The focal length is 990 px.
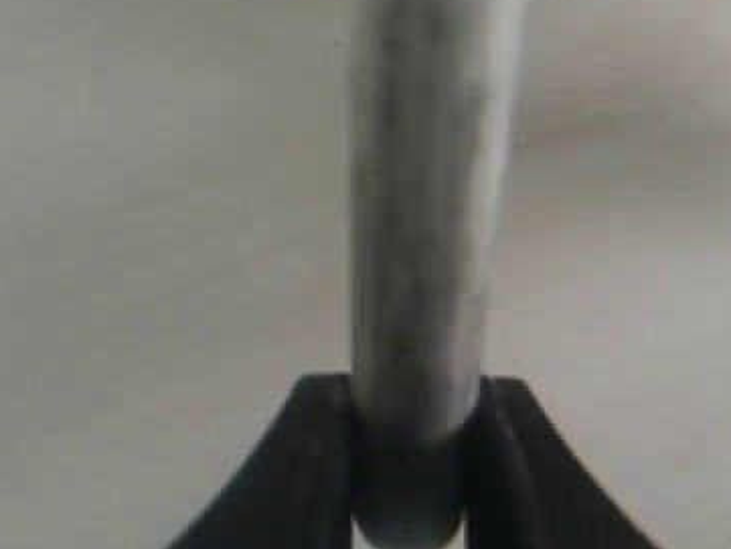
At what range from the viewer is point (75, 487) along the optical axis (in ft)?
1.080

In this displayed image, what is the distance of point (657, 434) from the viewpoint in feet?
1.091

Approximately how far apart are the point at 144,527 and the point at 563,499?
0.261 metres

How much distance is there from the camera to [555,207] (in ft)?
1.101

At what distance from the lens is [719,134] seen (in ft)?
1.108

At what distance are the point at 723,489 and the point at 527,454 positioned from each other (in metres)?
0.262

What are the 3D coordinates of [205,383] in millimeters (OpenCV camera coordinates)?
(-52, 35, 331)

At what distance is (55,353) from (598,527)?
273 mm

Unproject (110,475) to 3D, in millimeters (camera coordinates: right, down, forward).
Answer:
(-81, 63, 329)

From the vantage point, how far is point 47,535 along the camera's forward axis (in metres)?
0.328

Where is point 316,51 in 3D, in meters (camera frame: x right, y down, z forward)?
(-0.017, -0.076, 0.337)

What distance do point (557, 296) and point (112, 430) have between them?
0.151 meters

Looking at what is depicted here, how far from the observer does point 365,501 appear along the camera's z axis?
0.385 feet

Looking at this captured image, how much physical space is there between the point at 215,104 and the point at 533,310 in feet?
0.419

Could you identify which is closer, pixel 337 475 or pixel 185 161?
pixel 337 475

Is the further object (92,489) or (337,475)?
(92,489)

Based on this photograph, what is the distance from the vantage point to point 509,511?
89 millimetres

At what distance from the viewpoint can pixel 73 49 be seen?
1.102ft

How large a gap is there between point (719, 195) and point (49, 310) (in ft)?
0.745

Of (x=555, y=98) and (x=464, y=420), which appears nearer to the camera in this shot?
(x=464, y=420)

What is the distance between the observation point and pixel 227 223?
33.4cm
